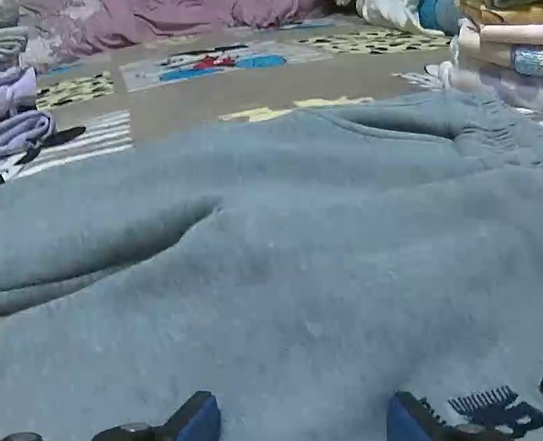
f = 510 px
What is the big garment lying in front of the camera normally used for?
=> It is worn as clothing to keep the body warm.
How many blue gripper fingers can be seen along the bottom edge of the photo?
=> Two
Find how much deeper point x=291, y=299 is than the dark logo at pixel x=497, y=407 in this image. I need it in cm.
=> About 3.8 cm.
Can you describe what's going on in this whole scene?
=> A grey-blue fleece garment is spread out flat on a patterned sheet, with the tips of a gripper showing at the bottom edge. Piles of folded cloth sit on the left and right, and a pinkish-purple fabric lies across the back.
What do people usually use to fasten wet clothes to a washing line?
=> Clothes pegs
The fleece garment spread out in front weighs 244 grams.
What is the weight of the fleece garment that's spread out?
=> 244 grams
